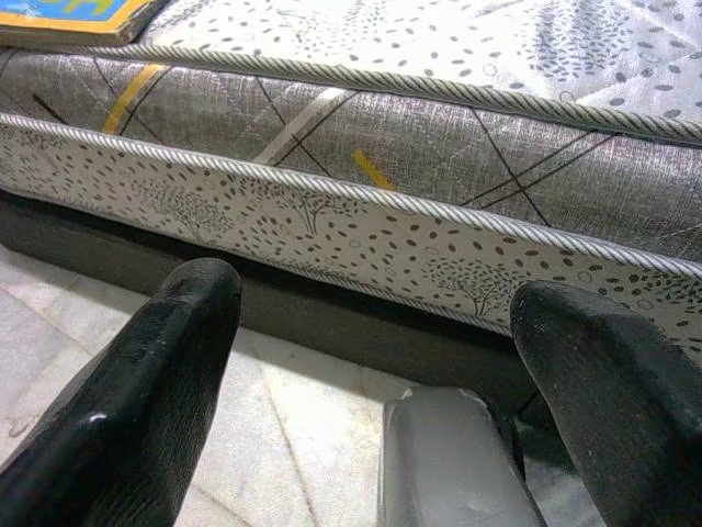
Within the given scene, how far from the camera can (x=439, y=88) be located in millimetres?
256

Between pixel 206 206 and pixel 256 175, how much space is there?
0.096 meters

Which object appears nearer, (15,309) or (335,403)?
(335,403)

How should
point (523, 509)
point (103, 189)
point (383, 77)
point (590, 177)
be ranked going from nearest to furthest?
1. point (523, 509)
2. point (590, 177)
3. point (383, 77)
4. point (103, 189)

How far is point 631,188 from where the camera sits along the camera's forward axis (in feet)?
0.738

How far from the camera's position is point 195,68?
0.319 meters

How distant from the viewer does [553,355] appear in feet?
0.271

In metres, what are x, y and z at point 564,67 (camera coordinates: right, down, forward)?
(0.122, -0.114, 0.254)

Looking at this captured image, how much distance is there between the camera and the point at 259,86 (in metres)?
0.297

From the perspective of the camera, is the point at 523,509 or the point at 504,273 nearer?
the point at 523,509

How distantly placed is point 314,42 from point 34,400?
60.5 centimetres

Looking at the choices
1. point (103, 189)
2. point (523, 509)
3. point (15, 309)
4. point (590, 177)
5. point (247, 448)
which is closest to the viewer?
point (523, 509)

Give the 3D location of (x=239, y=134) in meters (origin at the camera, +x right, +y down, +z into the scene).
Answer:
(-0.081, -0.094, 0.319)

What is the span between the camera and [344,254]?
366 millimetres

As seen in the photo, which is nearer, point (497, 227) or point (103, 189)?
point (497, 227)

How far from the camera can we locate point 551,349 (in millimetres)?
83

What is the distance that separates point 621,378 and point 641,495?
0.016m

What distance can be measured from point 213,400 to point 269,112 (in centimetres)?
25.3

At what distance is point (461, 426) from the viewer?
21.7cm

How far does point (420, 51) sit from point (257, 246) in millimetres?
227

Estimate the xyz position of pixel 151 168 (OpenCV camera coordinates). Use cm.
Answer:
(-17.0, -8.2, 37.5)

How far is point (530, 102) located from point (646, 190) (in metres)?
0.074

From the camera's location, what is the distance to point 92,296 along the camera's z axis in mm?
675
